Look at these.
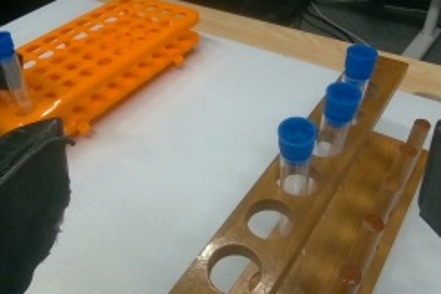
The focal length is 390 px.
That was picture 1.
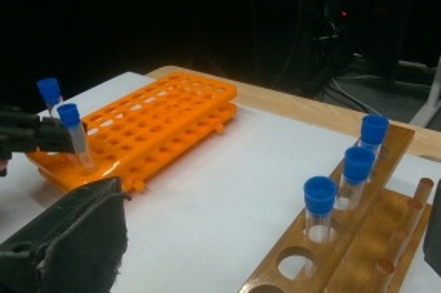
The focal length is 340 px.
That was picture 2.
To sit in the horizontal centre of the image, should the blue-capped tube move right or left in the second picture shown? Left
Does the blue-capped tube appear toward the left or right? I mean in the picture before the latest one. Right
